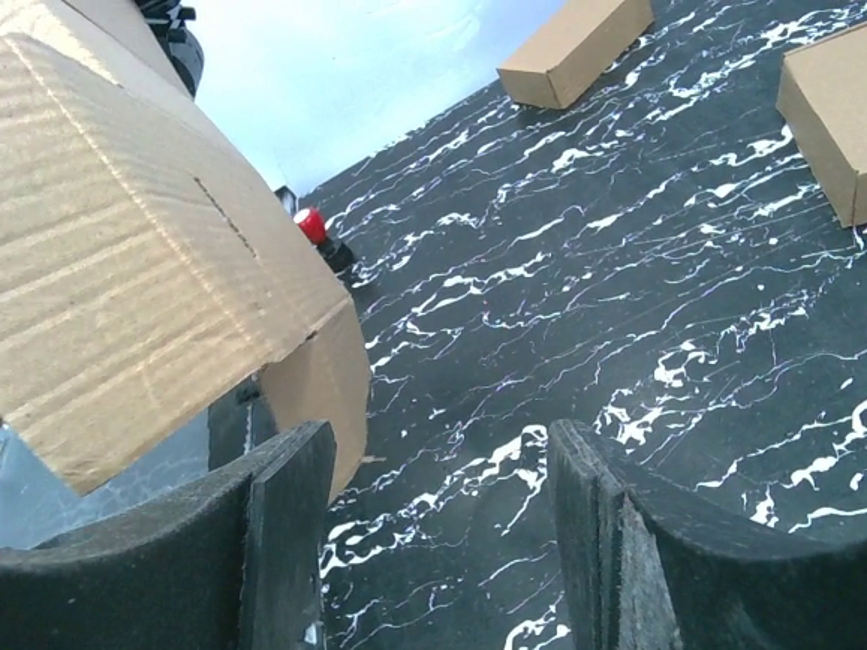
Lining my fingers up with the cardboard at pixel [153, 277] takes a sideways move of 81 mm to the left.
Moving straight along its axis, the tool tip reaches the level of the cardboard at pixel [153, 277] after 44 mm.
